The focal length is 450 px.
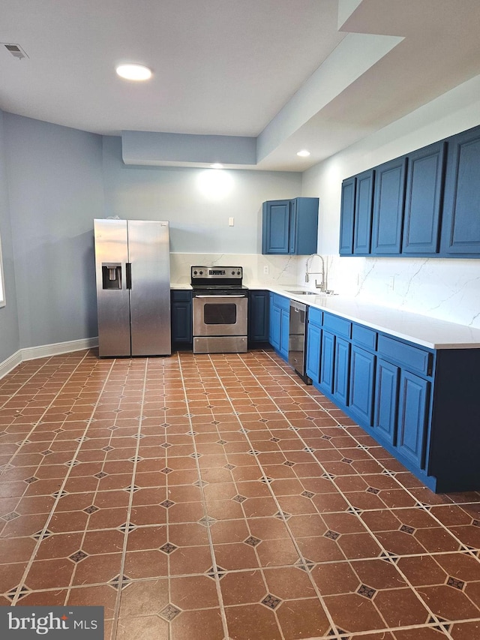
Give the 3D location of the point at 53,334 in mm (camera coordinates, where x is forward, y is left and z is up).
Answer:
(5531, 2313, -177)

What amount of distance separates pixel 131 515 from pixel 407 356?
1.72 m

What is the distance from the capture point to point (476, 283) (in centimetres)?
279

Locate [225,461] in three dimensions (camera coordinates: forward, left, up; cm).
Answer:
(276, 9, -88)

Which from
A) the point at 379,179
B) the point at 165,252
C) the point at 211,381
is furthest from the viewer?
the point at 165,252

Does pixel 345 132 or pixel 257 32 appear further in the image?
pixel 345 132

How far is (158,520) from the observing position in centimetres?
216

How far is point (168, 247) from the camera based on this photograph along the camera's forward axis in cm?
533

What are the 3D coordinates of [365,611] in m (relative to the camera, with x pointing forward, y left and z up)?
(1.62, -0.46, -1.06)

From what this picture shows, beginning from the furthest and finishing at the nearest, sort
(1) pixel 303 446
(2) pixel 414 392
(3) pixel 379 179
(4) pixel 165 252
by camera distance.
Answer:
(4) pixel 165 252 → (3) pixel 379 179 → (1) pixel 303 446 → (2) pixel 414 392

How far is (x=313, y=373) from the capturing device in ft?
13.8

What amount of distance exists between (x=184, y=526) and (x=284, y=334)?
10.5 ft

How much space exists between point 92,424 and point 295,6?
3058 millimetres

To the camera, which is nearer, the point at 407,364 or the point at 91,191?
the point at 407,364

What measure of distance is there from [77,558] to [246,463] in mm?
1132

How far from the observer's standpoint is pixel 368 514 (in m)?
2.22

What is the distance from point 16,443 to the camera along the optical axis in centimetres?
299

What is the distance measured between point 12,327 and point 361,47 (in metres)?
4.34

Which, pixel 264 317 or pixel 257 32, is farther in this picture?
pixel 264 317

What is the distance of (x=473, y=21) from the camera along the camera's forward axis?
204 cm

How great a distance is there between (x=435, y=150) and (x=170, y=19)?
1849 mm

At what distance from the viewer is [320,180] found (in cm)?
554

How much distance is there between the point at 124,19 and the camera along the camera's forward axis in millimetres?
2781
